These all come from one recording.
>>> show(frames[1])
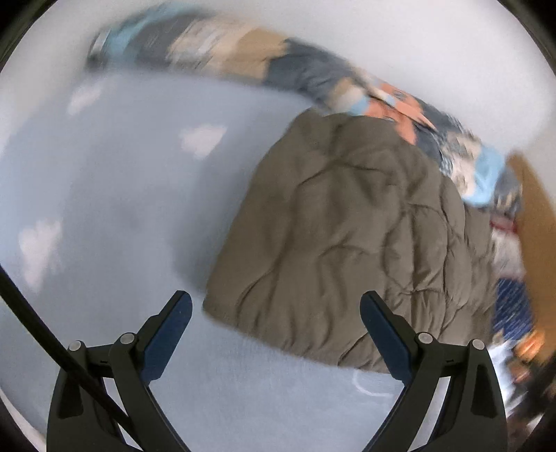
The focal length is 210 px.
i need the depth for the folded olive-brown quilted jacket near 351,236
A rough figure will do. 172 millimetres.
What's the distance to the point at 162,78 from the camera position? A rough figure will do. 364 millimetres.
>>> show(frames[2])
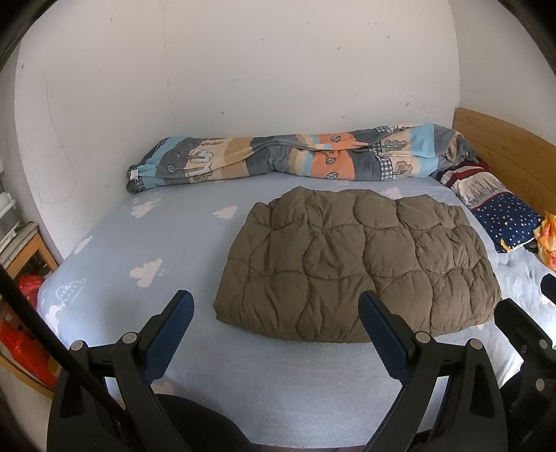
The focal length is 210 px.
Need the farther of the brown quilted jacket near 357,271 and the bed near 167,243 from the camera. The bed.
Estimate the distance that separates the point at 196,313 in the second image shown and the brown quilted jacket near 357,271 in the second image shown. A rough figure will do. 285 millimetres.
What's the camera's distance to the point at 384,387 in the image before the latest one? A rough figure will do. 198 millimetres.
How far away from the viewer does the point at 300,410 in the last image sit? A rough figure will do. 213 millimetres.
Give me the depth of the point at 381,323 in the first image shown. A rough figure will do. 83 millimetres.
